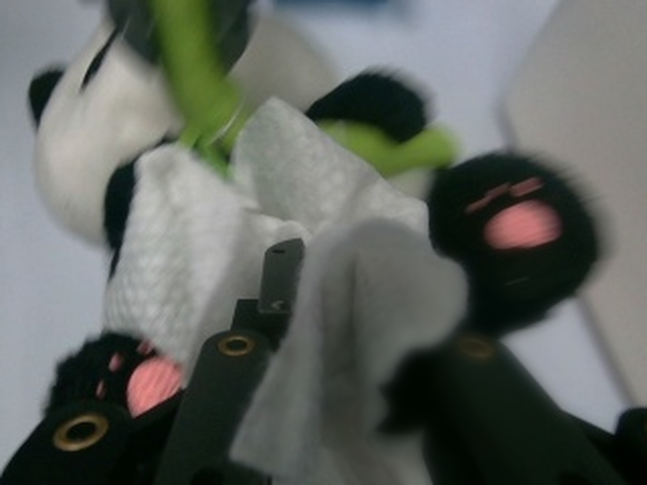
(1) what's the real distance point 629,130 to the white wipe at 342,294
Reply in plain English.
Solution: Straight line: 198 mm.
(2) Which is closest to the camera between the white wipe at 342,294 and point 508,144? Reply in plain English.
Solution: The white wipe at 342,294, I think.
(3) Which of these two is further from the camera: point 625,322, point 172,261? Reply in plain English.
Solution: I think point 625,322.
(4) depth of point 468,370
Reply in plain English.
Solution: It's 67 mm away.
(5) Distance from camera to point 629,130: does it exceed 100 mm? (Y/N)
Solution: Y
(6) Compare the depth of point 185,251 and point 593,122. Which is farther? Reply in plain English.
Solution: Point 593,122 is further away.
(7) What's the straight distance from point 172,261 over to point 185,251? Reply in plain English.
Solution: My estimate is 3 mm.
